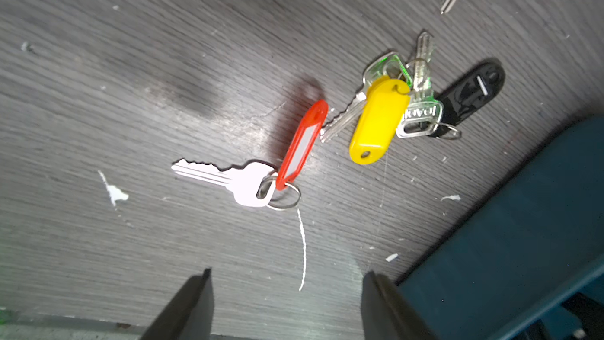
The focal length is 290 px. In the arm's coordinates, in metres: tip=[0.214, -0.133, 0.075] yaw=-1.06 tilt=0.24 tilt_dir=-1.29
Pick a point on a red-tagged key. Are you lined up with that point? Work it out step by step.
Red-tagged key: at (313, 121)
Where the gripper would land: (250, 168)
Error right in the picture: about 0.030 m
Error up in the picture: about 0.027 m
Picture right, in the arm's axes = (cos(yaw), sin(yaw)) = (cos(-1.06), sin(-1.06)) = (0.489, -0.872)
Picture up, in the arm's axes = (-sin(yaw), cos(yaw)) = (0.872, 0.489)
Move = error right * picture right + error up * picture up = 0.030 * (0.489, -0.872) + 0.027 * (0.872, 0.489) = (0.038, -0.013) m
Goal = tip + move = (0.214, -0.133) + (0.038, -0.013) = (0.252, -0.146) m
Length of the move = sqrt(0.038^2 + (-0.013)^2) = 0.040 m
Lined up (within 0.02 m)? 0.040 >= 0.02, so no
